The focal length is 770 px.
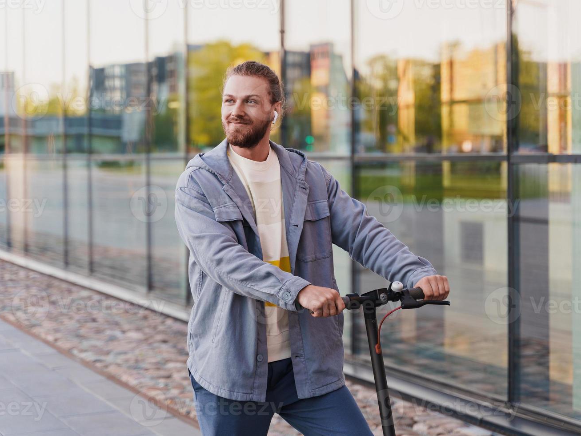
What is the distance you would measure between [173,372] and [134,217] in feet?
14.7

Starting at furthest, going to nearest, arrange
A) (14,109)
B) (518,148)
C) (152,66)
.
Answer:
(14,109), (152,66), (518,148)

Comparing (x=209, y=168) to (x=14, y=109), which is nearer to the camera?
(x=209, y=168)

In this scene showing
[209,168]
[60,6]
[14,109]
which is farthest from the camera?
[14,109]

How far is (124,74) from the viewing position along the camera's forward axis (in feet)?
35.6

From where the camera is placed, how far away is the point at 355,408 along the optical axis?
2.71 metres

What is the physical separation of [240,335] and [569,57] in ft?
11.2

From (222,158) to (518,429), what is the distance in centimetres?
339

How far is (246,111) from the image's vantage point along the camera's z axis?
8.62 ft

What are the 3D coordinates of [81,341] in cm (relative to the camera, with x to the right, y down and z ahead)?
(-209, 123, 774)

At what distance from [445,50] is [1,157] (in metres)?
12.8

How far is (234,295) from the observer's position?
2596 millimetres

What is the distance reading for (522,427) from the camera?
16.8 ft

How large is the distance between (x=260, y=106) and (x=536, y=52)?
3.16m

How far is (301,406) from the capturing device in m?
2.71

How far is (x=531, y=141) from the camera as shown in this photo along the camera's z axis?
5.18 metres

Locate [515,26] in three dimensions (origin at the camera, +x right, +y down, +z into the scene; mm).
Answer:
(1541, -1308, 5291)

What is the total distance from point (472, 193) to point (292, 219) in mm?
3410

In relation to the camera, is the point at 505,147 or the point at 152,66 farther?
the point at 152,66

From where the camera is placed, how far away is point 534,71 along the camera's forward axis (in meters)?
5.16

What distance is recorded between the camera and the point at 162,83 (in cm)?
990

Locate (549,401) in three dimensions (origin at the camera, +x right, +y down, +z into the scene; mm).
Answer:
(1746, 1241, 5211)

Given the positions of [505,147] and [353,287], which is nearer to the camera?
[505,147]
